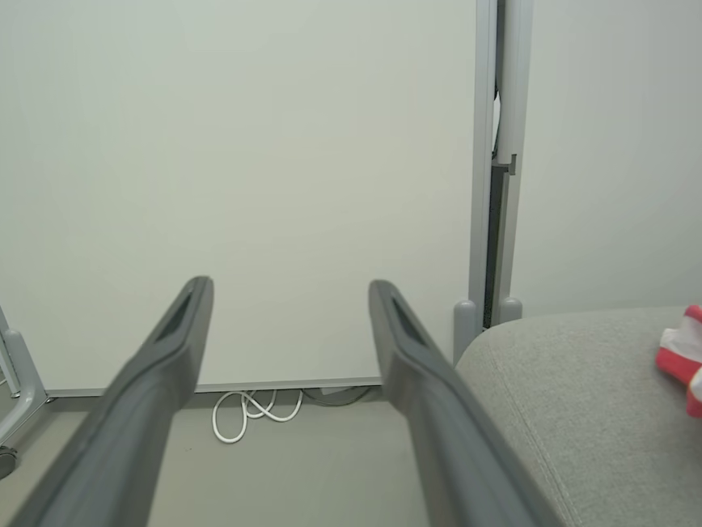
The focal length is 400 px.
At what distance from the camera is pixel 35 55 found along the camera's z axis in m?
0.586

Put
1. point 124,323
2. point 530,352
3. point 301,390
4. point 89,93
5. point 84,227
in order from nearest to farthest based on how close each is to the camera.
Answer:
point 530,352 < point 89,93 < point 84,227 < point 124,323 < point 301,390

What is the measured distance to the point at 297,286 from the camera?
756 millimetres

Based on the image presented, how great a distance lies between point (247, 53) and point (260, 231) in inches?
11.54

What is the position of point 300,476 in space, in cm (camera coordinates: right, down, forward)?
(-9.2, 38.6, 70.2)

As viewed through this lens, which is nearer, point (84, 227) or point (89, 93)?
point (89, 93)

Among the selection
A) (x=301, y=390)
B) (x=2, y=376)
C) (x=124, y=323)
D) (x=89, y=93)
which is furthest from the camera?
(x=2, y=376)

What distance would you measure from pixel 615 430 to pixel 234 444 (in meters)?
0.675

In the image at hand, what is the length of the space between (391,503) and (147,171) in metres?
0.702

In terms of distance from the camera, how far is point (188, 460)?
73.6cm

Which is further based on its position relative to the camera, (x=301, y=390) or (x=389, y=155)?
(x=301, y=390)

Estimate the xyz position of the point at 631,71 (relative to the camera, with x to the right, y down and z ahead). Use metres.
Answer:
(0.422, -0.290, 0.646)

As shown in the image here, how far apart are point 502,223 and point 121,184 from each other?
682mm

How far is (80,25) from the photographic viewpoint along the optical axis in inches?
22.67

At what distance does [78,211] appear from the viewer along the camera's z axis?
68.1cm

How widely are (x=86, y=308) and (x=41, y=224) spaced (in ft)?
0.623

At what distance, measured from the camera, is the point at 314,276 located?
2.459 feet

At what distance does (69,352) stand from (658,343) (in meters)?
0.997

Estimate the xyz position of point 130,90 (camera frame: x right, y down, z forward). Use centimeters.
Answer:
(-36.6, -29.0, 61.6)

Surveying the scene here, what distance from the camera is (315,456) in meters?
0.745

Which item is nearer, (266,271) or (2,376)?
(266,271)

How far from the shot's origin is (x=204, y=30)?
592 mm

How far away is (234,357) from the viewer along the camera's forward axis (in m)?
0.808
